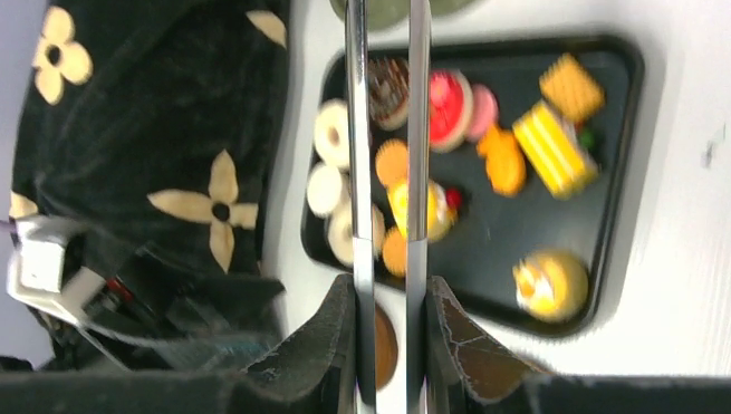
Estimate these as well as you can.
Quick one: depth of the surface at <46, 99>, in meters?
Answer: 0.583 meters.
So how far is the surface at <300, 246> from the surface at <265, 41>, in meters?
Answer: 0.252 meters.
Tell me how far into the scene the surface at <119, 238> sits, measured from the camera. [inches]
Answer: 21.7 inches.
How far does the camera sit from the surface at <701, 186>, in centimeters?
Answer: 31.4 centimeters.
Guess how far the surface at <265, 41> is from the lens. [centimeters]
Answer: 60.4 centimeters.
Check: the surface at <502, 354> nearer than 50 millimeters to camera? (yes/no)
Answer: No.
